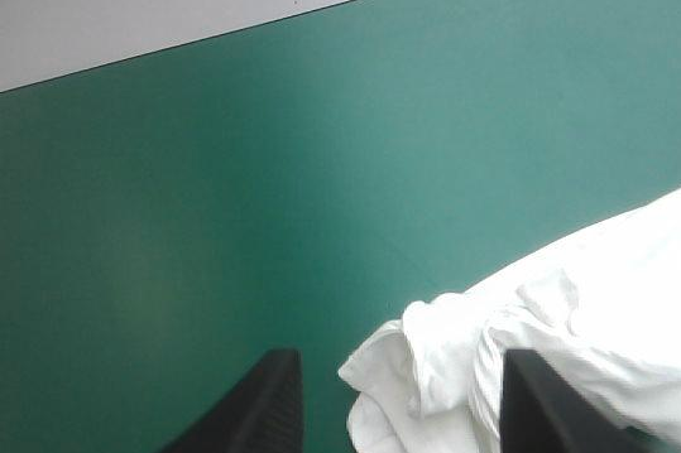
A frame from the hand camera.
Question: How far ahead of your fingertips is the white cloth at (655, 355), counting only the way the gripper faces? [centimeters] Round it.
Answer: 17

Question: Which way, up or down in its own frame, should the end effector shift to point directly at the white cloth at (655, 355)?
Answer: down

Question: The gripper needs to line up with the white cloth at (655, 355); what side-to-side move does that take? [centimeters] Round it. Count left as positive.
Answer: -13

